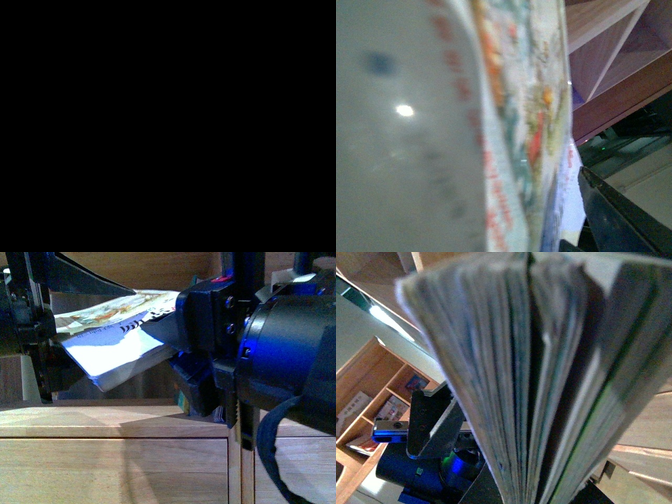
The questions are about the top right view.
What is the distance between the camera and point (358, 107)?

About 6.4 cm from the camera.

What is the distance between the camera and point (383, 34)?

About 6.9 cm from the camera.

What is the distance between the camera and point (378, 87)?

About 6.7 cm from the camera.

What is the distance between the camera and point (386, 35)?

About 7.0 cm from the camera.

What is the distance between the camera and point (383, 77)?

About 6.8 cm from the camera.

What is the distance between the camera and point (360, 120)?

About 6.4 cm from the camera.

